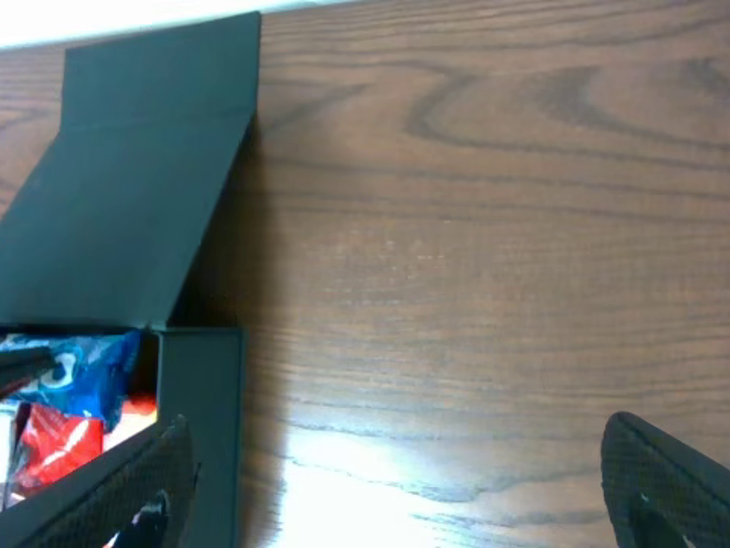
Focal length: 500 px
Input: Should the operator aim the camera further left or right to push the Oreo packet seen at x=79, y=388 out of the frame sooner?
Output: Right
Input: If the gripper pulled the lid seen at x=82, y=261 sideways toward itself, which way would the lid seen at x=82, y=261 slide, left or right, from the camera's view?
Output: Right
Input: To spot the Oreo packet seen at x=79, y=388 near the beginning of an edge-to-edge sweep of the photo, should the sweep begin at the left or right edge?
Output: Left
